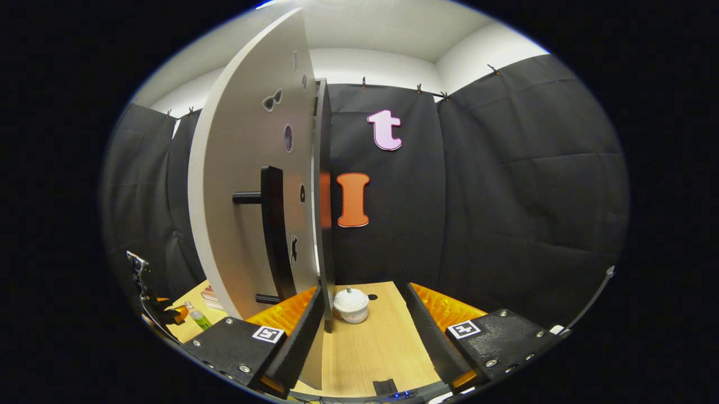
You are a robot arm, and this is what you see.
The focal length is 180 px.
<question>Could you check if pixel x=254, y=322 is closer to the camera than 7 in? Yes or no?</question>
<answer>yes</answer>
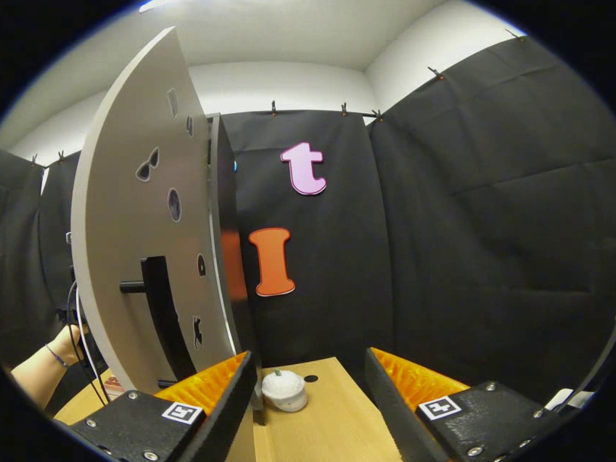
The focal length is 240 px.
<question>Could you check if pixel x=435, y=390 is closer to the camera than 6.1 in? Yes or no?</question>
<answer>yes</answer>
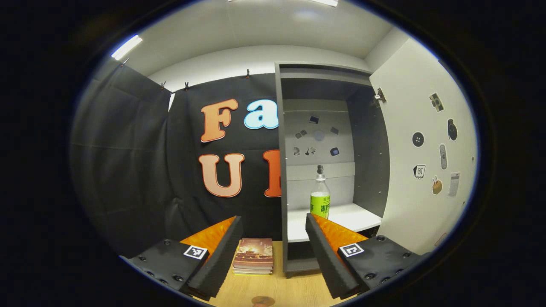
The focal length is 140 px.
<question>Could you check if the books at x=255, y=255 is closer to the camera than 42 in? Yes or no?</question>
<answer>yes</answer>
